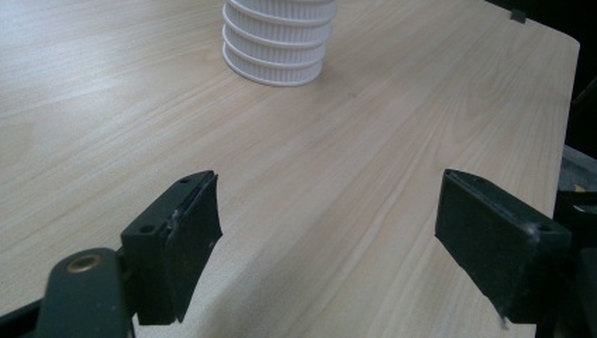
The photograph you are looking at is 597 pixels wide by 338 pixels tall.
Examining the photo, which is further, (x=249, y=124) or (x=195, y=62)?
(x=195, y=62)

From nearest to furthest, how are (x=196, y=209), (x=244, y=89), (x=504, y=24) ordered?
1. (x=196, y=209)
2. (x=244, y=89)
3. (x=504, y=24)

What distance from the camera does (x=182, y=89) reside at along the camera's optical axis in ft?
0.656

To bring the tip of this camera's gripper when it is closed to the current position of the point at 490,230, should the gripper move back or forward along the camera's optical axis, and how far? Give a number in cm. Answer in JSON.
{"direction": "back", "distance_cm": 4.0}

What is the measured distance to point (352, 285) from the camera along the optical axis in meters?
0.137

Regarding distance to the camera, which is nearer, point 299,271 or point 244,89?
point 299,271

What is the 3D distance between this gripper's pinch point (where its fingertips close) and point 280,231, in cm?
4.4

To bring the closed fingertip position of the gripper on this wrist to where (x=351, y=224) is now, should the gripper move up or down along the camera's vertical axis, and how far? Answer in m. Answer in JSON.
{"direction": "down", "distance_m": 0.021}

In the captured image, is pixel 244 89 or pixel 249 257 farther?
pixel 244 89

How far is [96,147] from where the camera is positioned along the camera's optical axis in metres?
0.159

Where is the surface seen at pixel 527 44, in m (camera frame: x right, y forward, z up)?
(0.280, 0.372, 0.153)

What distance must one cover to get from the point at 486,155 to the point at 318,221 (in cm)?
14.0

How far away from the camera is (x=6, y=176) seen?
0.456ft

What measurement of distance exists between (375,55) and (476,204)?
23.1cm

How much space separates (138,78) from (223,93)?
55 millimetres

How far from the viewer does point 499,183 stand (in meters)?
0.197

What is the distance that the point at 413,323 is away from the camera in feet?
0.429

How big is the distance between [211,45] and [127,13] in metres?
0.078

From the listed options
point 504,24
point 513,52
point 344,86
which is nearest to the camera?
point 344,86

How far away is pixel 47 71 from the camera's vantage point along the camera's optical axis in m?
0.188

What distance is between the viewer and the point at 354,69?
25.6 centimetres

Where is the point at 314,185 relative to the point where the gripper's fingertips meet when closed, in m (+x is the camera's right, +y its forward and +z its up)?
(-0.001, 0.056, -0.001)

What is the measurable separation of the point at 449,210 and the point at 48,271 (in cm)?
14.8

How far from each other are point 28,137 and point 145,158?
0.059 meters

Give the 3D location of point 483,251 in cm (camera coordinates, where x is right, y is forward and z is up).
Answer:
(4.7, 7.7, -2.1)

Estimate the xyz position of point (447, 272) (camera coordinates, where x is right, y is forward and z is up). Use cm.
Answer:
(7.3, 14.9, -5.1)

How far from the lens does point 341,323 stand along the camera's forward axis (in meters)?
0.126
